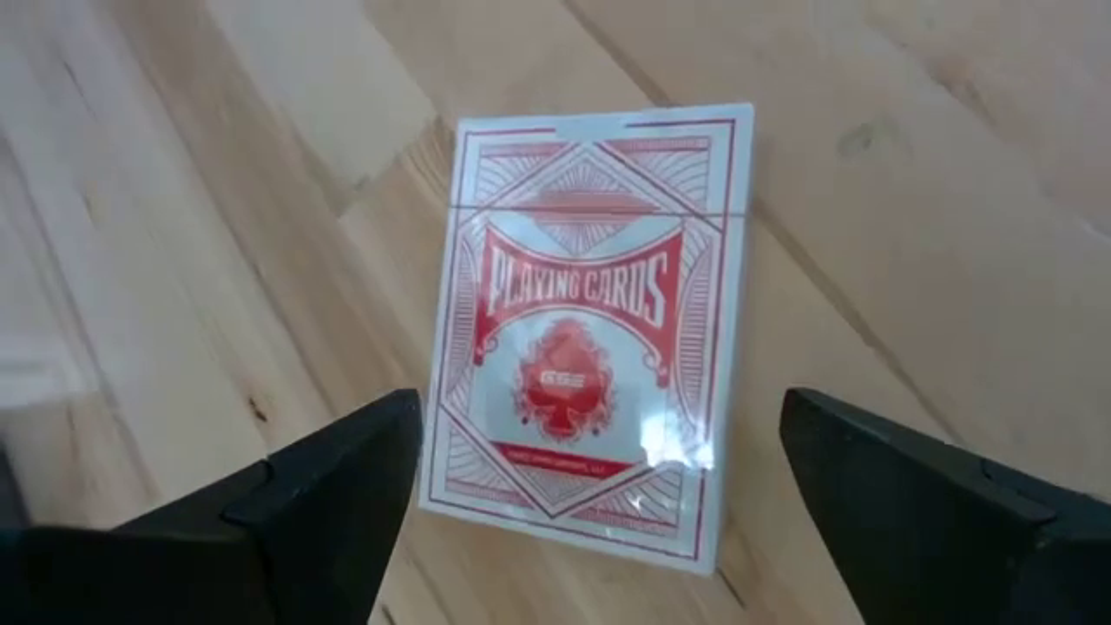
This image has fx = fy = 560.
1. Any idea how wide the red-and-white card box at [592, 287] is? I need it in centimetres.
~6.6 centimetres
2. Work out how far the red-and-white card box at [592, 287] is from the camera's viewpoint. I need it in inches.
~4.6 inches
